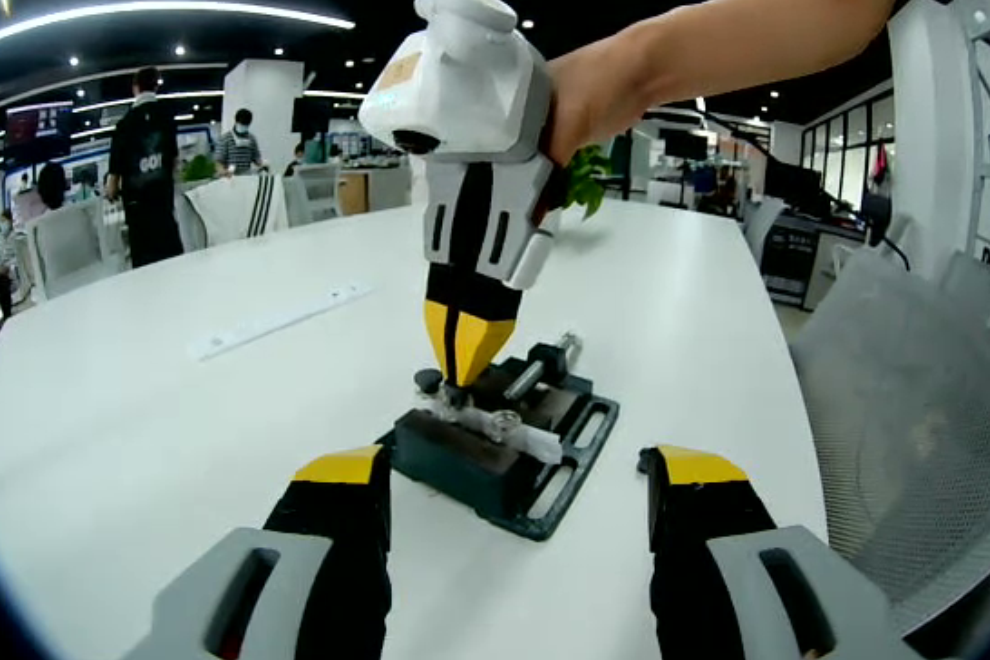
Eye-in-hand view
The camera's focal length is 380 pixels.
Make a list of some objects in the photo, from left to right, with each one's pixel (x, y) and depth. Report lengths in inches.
1. gray mesh chair: [191, 225]; 30.0 in
2. green potted plant: [200, 167]; 84.8 in
3. white ruler: [218, 343]; 14.4 in
4. gray mesh chair: [310, 193]; 111.1 in
5. black computer monitor: [310, 116]; 135.1 in
6. green potted plant: [590, 164]; 31.6 in
7. black computer monitor: [680, 144]; 158.4 in
8. black computer monitor: [800, 187]; 98.4 in

